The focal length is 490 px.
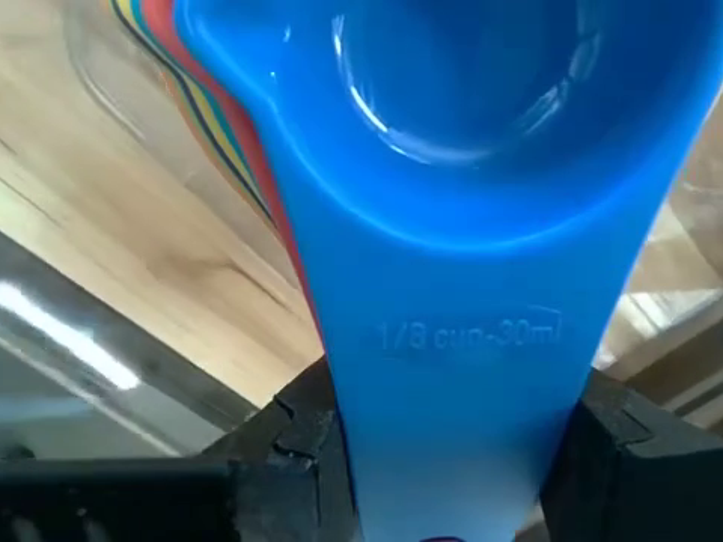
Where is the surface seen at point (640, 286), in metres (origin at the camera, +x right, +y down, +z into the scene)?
(0.117, 0.007, 0.197)

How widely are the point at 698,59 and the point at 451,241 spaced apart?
35mm

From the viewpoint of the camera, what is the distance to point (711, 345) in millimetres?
210

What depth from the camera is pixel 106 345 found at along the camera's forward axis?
0.706 ft

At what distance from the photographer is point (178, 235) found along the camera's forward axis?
190 mm

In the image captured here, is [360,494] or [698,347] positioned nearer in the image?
[360,494]

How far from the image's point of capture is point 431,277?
6.1cm

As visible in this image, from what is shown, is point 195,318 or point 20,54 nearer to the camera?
point 20,54

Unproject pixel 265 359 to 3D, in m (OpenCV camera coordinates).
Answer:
(-0.042, 0.039, 0.217)

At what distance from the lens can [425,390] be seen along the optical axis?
71mm

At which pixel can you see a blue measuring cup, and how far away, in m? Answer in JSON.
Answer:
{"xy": [461, 106], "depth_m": 0.065}

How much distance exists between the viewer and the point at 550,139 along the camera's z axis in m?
0.07

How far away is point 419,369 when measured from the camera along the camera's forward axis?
69 millimetres

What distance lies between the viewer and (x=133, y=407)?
0.763 feet

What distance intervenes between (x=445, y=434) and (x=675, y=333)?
0.18 m

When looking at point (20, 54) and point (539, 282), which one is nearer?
point (539, 282)

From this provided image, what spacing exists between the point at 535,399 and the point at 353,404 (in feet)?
0.09

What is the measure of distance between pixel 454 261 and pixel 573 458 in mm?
36
